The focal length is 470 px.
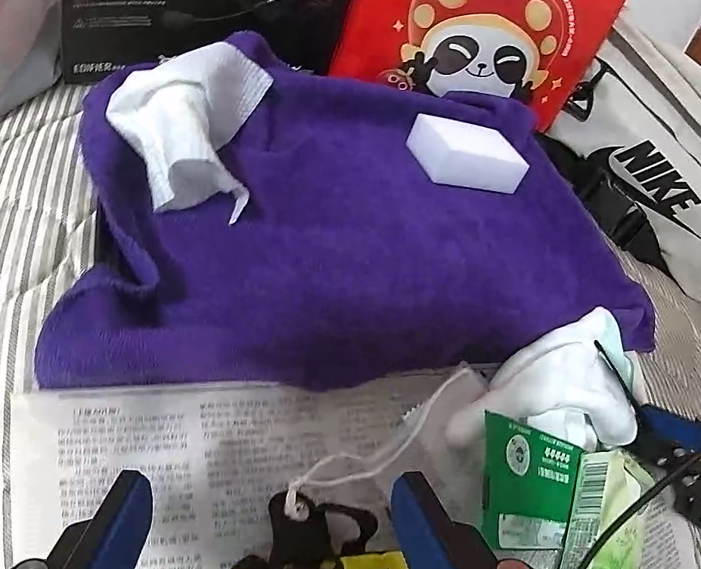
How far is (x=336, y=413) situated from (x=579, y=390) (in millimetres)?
123

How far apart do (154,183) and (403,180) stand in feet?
0.549

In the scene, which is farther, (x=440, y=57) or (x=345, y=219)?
(x=440, y=57)

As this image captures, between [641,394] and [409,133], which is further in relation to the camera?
[409,133]

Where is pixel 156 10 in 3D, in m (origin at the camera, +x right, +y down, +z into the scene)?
(-0.125, -0.202, 0.268)

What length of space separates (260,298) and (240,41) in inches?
7.12

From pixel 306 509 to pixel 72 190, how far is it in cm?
21.2

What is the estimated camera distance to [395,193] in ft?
0.990

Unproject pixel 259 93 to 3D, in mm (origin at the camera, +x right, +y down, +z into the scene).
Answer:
(-52, -123, 273)

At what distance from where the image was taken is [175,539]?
0.457ft

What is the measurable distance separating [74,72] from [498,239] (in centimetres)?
33.2

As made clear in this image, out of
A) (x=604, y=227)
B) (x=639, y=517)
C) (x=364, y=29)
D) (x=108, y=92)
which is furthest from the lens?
(x=604, y=227)

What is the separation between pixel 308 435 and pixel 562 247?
25.4 centimetres

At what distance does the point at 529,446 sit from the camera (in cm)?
18.4

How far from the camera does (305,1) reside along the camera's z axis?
29.9 centimetres

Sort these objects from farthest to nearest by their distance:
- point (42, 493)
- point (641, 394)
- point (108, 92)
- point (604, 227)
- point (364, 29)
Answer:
point (604, 227) → point (364, 29) → point (641, 394) → point (108, 92) → point (42, 493)

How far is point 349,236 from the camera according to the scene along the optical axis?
26.0 centimetres

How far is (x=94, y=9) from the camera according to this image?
24.8cm

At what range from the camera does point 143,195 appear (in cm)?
22.1

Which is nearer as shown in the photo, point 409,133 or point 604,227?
point 409,133

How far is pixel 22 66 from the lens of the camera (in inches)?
9.52

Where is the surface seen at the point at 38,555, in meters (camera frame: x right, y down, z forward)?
(-0.109, 0.094, 0.116)

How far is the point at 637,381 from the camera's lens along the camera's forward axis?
0.869 feet
